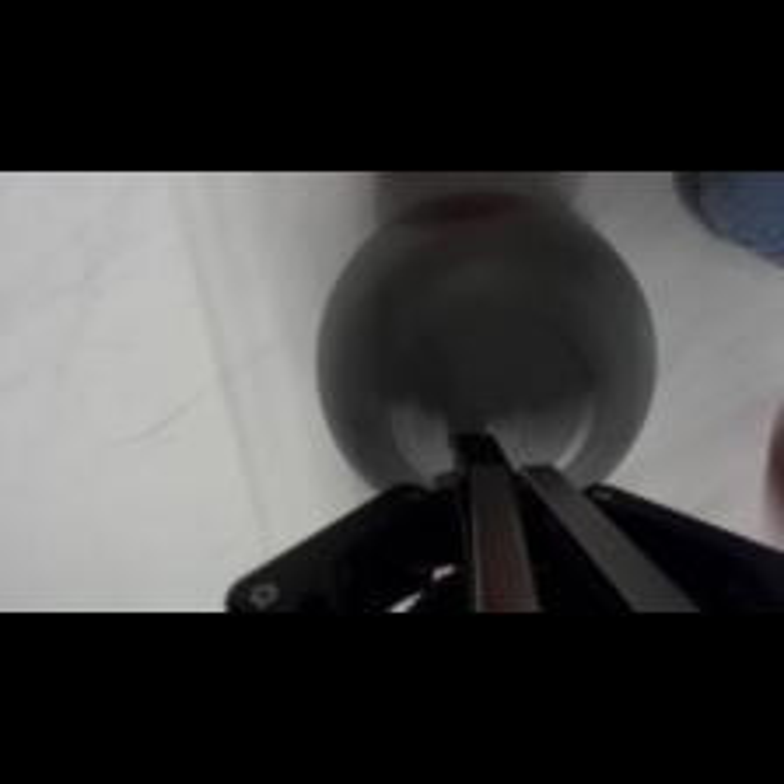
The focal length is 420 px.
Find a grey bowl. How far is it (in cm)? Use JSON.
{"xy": [509, 320], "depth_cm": 16.3}
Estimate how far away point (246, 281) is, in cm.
22.7
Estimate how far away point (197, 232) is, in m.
0.221
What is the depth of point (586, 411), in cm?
17.4
